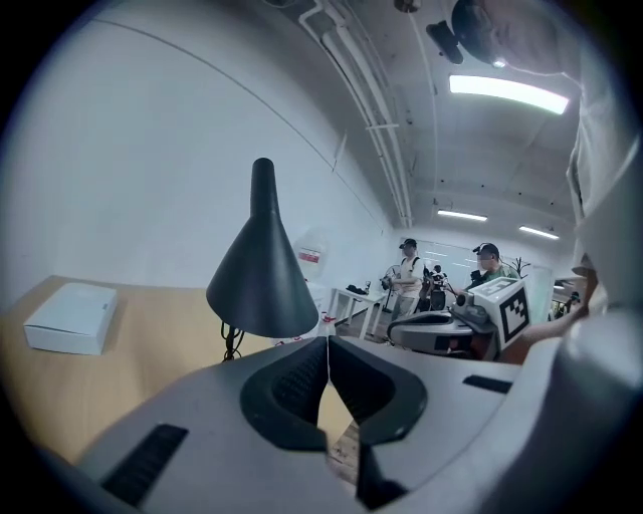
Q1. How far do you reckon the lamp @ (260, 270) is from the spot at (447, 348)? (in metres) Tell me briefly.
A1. They're about 0.23 m apart.

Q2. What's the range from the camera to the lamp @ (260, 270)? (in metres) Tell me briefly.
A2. 0.15 m.

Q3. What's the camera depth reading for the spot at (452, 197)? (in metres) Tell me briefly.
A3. 3.18 m.

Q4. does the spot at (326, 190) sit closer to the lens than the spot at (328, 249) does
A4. No.

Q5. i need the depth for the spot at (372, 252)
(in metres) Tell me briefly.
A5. About 3.22 m.

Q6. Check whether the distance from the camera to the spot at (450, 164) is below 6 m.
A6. Yes.

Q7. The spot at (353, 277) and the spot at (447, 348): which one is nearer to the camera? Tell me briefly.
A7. Looks like the spot at (447, 348).

